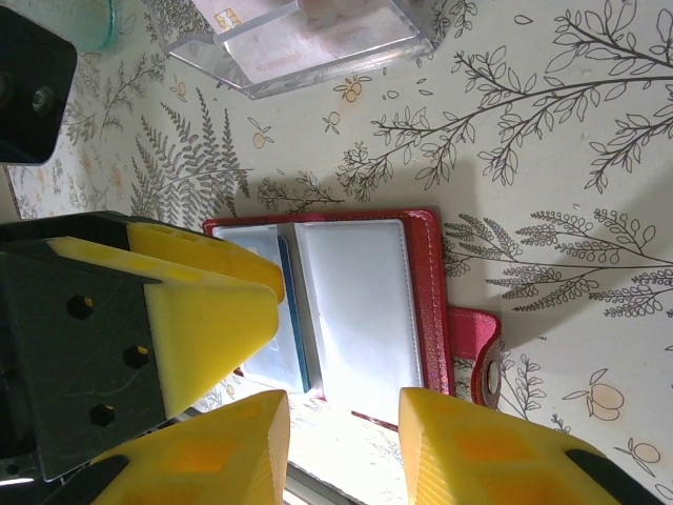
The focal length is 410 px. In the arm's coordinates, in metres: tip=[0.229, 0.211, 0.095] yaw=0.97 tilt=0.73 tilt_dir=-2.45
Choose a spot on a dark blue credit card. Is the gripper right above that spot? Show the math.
Dark blue credit card: at (293, 316)
Going straight down, the gripper lands at: (487, 301)
Error right in the picture ~ -0.094 m
Error up in the picture ~ -0.027 m
Picture right, in the arm's axes = (cos(yaw), sin(yaw)) = (cos(0.97), sin(0.97)) = (0.565, 0.825)
Picture up, in the arm's axes = (-sin(yaw), cos(yaw)) = (-0.825, 0.565)
Move = error right * picture right + error up * picture up = -0.094 * (0.565, 0.825) + (-0.027) * (-0.825, 0.565) = (-0.031, -0.093) m
Goal = tip + move = (0.229, 0.211) + (-0.031, -0.093) = (0.198, 0.118) m
Length of the move = sqrt((-0.031)**2 + (-0.093)**2) = 0.098 m
Lined up (within 0.02 m)? 0.098 >= 0.02, so no
